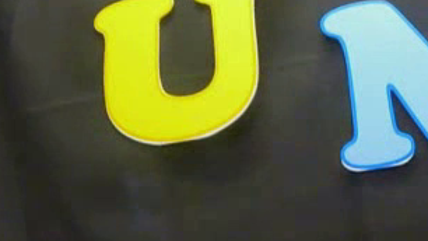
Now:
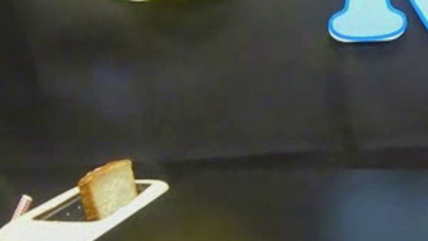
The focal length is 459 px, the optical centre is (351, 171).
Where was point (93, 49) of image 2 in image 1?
[121, 189]
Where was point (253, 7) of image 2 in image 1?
[267, 142]
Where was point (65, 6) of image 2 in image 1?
[88, 145]
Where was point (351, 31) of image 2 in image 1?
[363, 160]
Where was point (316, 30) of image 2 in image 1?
[330, 161]
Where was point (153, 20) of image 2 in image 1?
[175, 159]
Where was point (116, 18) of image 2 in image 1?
[140, 158]
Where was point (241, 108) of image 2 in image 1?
out of view
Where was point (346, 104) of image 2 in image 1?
[367, 229]
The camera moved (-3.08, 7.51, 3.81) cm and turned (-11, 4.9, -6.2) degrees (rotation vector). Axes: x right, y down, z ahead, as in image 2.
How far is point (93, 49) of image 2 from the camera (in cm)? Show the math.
Same point in image 1: (121, 189)
Lens distortion: too large to triangulate
Estimated depth ~ 59.6 cm
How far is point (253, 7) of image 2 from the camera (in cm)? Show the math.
Same point in image 1: (267, 142)
Lens distortion: too large to triangulate
Estimated depth ~ 60.8 cm
